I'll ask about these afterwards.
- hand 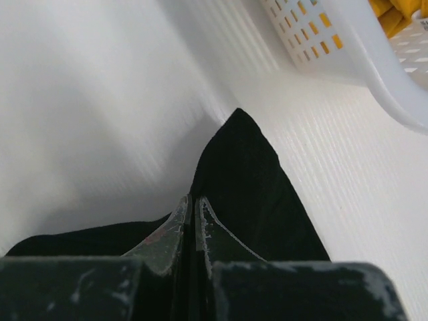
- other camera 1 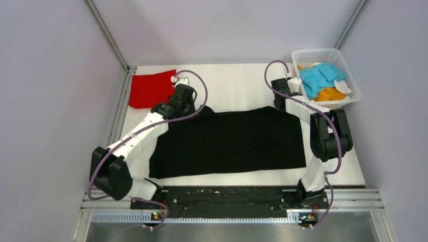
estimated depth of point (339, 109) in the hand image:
210 millimeters
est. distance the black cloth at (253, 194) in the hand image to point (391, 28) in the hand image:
129 millimeters
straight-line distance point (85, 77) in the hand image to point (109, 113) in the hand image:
25 millimeters
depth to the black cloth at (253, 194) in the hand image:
196 millimeters
